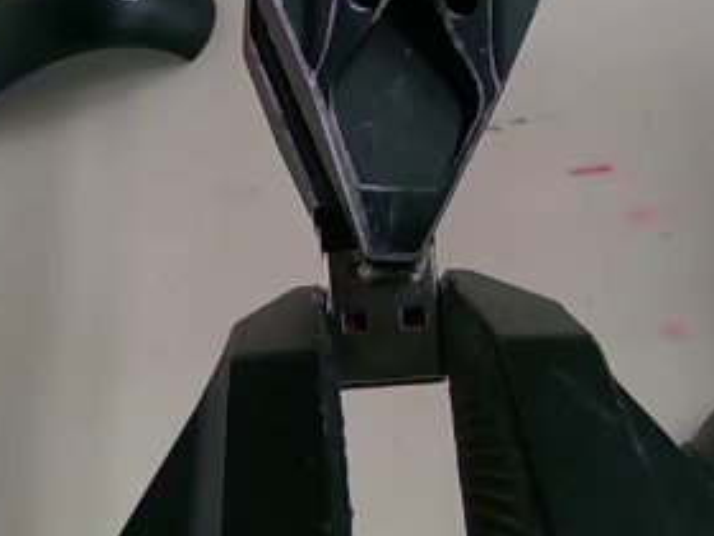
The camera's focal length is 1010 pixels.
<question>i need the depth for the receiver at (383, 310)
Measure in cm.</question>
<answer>I'd say 10.1cm.</answer>
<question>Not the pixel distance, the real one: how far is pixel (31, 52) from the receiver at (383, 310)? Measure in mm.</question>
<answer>I'd say 256mm.</answer>
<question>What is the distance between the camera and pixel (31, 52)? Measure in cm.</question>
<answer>Its depth is about 32.0cm.</answer>
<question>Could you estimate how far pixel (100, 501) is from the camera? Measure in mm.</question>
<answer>Pixel (100, 501) sits about 252mm away.</answer>
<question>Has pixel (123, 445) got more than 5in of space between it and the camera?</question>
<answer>Yep</answer>
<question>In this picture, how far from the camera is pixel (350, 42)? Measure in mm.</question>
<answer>Roughly 94mm from the viewpoint.</answer>
